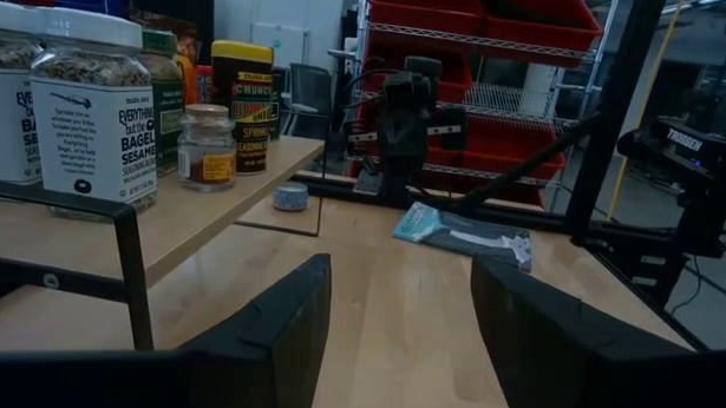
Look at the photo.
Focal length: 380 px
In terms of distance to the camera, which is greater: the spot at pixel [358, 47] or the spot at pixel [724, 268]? I think the spot at pixel [724, 268].
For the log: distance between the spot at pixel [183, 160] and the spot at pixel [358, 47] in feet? Just about 6.4 feet.
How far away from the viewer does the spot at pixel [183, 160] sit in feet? Somewhere near 0.9 feet.
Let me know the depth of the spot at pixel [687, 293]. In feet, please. 7.3 feet or so.
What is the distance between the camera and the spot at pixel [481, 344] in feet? Roughly 1.3 feet from the viewpoint.
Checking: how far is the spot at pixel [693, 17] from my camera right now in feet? I'd estimate 14.1 feet.
